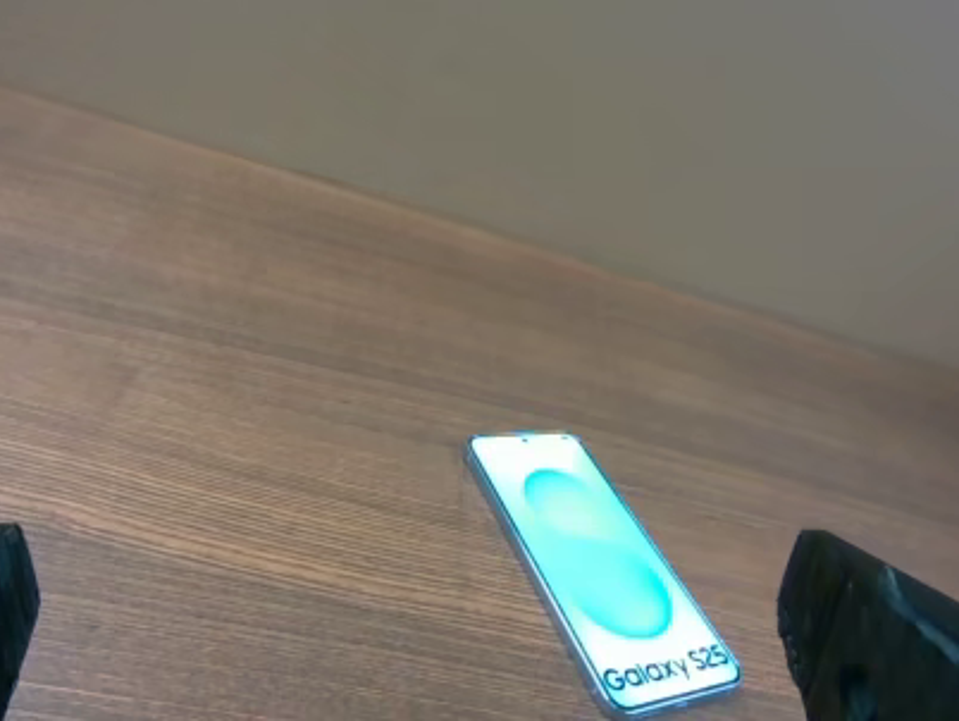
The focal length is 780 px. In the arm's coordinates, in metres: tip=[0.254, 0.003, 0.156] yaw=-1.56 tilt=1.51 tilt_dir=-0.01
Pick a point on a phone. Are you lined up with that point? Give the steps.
Phone: pixel (654, 660)
Where the gripper would land if it went straight down: below the image
Gap right in the image ~ 0.153 m
Gap up in the image ~ 0.130 m
Image right, in the arm's axes = (cos(yaw), sin(yaw)) = (cos(-1.56), sin(-1.56)) = (0.011, -1.000)
Image up, in the arm's axes = (-sin(yaw), cos(yaw)) = (1.000, 0.011)
Move = gap right * image right + gap up * image up = 0.153 * (0.011, -1.000) + 0.130 * (1.000, 0.011) = (0.132, -0.152) m
New position = tip + move = (0.254, 0.003) + (0.132, -0.152) = (0.386, -0.149) m
Distance to move = sqrt(0.132**2 + (-0.152)**2) = 0.201 m
Lined up (within 0.02 m)? 0.201 >= 0.02, so no
